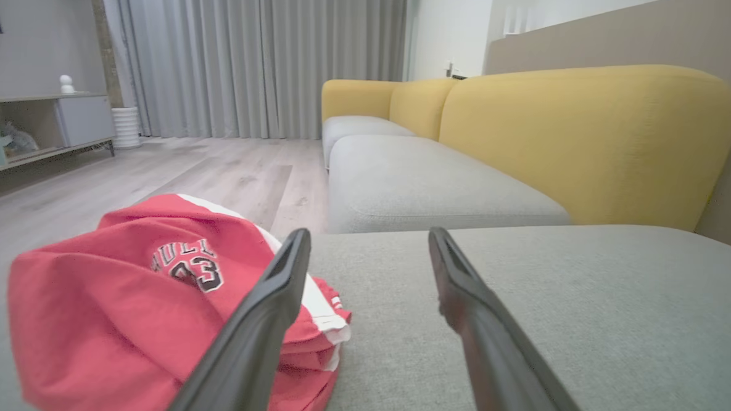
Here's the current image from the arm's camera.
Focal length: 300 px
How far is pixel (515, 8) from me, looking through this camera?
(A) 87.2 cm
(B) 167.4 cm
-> B
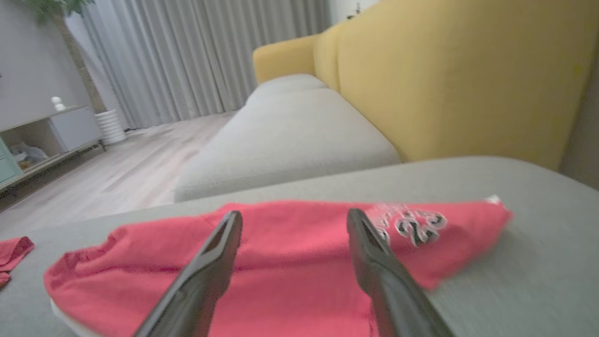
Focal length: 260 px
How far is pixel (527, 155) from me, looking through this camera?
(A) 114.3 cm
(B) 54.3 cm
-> B
